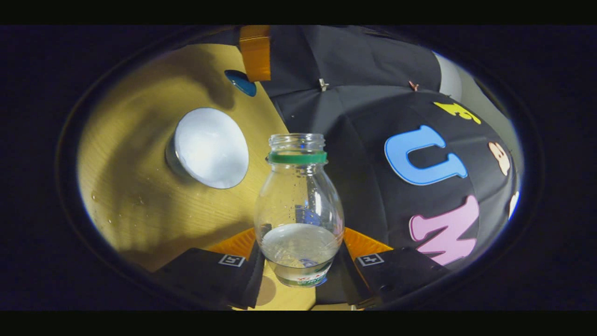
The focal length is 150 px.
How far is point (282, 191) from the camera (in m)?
0.09
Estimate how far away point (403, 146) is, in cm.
40.0
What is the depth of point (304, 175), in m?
0.09
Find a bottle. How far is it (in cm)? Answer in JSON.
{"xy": [299, 213], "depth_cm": 9.0}
